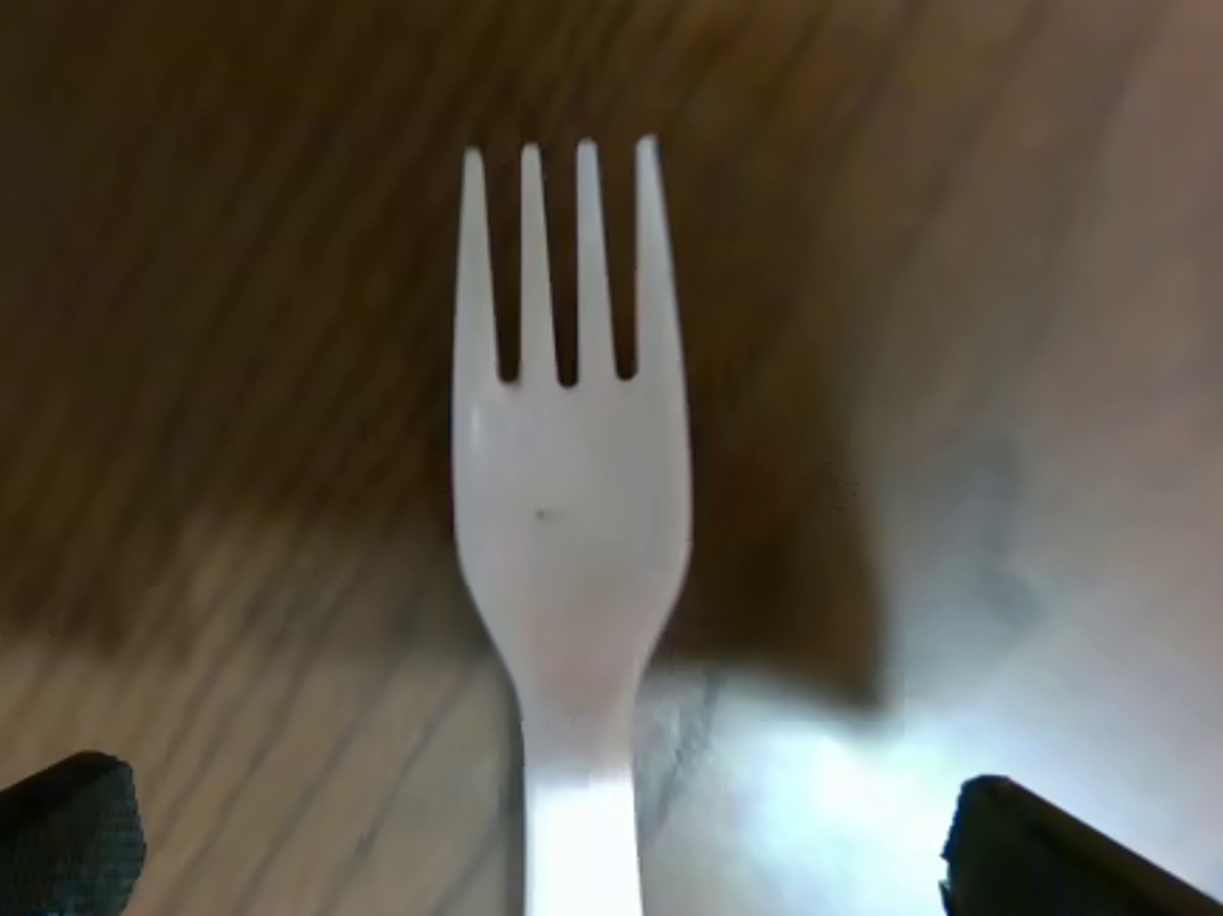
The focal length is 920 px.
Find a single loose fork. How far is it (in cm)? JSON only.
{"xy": [576, 536], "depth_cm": 10.2}
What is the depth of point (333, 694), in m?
0.110
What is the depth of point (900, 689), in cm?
10.6
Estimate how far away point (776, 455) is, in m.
0.099
